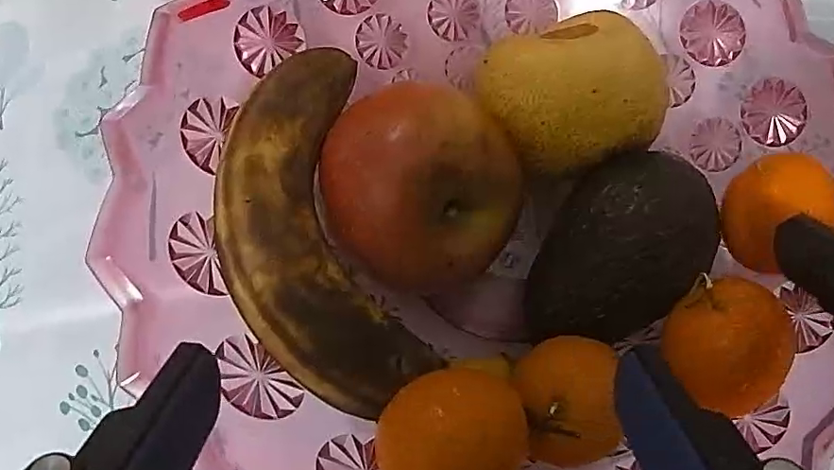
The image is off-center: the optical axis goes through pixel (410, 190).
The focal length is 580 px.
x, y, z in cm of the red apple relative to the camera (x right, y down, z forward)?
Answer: 0.3, -0.5, 16.7
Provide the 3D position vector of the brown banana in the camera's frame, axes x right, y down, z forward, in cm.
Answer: -3.0, 2.8, 15.6
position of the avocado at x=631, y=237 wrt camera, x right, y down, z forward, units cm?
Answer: 6.8, 1.2, 17.0
